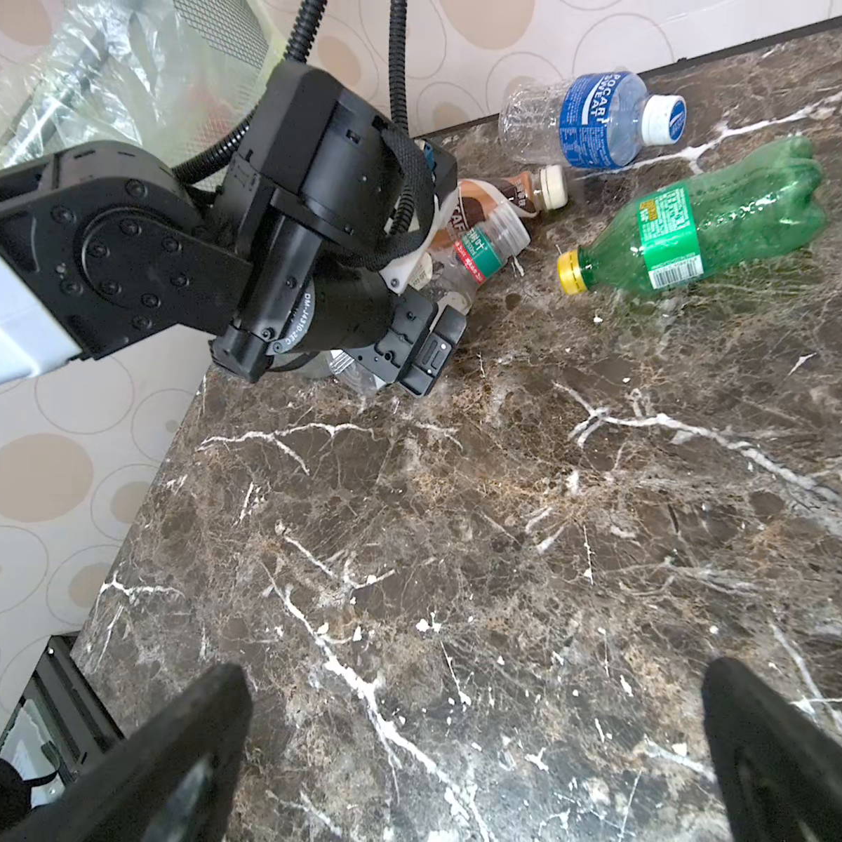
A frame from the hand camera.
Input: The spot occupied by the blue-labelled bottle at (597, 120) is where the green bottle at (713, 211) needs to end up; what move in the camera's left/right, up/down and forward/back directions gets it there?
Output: 1.9in left; 4.0in up; 3.3in forward.
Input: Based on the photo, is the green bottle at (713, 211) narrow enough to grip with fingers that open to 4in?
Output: Yep.
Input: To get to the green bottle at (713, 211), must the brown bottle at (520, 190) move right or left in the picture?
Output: Right.
